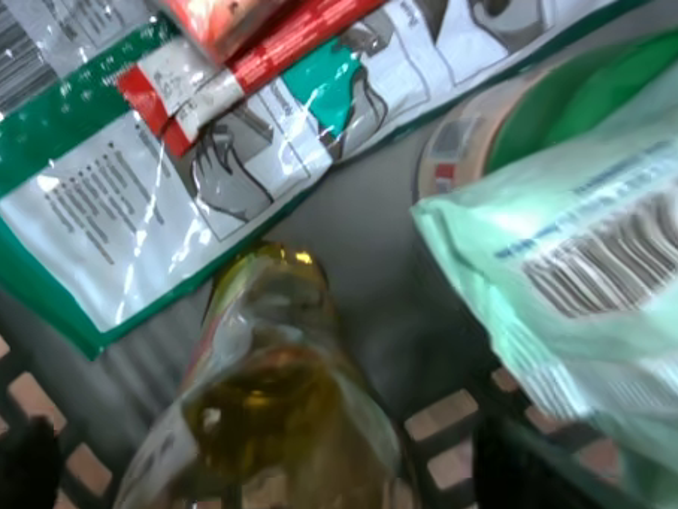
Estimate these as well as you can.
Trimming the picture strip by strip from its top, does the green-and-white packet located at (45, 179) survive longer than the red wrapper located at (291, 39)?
yes
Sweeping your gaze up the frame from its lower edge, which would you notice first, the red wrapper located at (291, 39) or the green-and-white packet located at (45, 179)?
the green-and-white packet
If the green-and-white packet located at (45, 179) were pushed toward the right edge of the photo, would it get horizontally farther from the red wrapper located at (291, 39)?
no
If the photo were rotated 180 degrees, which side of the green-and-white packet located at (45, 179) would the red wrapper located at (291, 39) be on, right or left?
left
